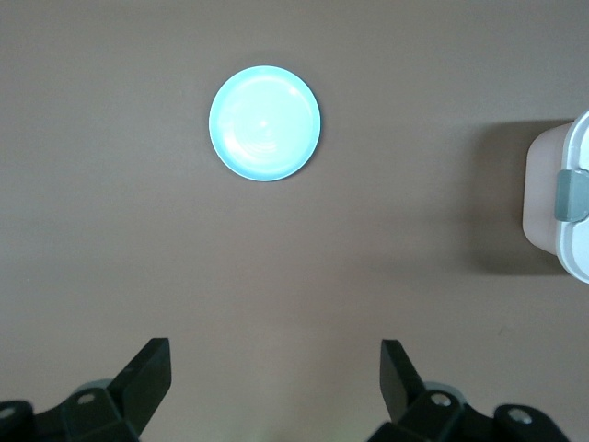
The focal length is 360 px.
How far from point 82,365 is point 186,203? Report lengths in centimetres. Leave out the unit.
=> 38.7
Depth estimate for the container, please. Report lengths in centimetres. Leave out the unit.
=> 44.9
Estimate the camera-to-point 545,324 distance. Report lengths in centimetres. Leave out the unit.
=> 62.2
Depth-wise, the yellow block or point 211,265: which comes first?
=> No yellow block in view.
